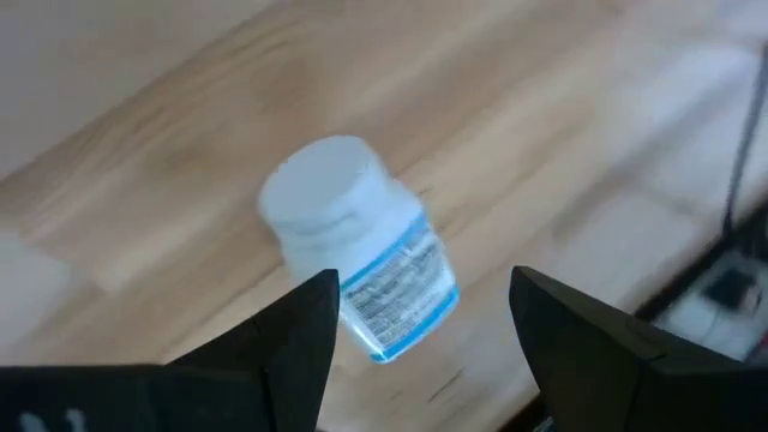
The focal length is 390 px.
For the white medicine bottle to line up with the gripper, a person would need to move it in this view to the right.
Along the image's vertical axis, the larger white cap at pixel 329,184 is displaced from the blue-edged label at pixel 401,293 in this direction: up.
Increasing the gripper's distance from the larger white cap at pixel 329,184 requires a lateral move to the right.
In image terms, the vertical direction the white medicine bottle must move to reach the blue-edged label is down.
